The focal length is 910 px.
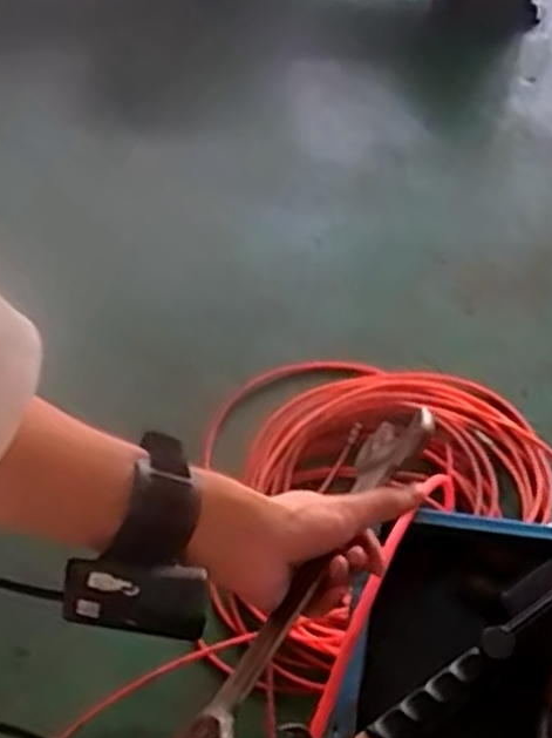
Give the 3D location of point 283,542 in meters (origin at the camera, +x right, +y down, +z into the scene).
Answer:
(0.004, 0.096, 0.496)

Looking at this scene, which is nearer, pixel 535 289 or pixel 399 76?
pixel 535 289

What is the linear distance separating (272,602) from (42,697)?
924 millimetres

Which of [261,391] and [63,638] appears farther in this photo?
[261,391]

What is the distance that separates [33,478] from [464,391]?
1.289 metres

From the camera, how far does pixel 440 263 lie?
6.073ft

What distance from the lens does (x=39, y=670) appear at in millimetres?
1307

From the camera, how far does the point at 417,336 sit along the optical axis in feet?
6.124

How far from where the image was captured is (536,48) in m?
2.323

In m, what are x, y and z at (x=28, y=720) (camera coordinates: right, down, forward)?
(-0.362, 0.509, 1.269)

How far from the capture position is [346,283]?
6.510ft

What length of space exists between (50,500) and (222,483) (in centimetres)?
9.0

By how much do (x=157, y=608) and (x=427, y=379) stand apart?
1.309 metres

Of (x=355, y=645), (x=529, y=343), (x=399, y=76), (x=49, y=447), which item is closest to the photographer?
(x=49, y=447)

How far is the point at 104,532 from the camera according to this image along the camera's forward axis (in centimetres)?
45.9

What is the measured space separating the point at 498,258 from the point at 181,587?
1.494 metres

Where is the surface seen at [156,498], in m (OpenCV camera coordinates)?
(-0.062, 0.067, 0.467)

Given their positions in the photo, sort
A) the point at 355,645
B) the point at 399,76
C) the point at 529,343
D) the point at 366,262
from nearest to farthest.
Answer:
the point at 355,645 → the point at 529,343 → the point at 366,262 → the point at 399,76

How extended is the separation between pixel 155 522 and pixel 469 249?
149.9 centimetres

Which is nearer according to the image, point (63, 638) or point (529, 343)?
point (63, 638)

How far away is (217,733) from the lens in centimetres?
46.9

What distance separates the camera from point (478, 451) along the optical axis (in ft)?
5.207

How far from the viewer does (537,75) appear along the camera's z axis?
2.241 metres
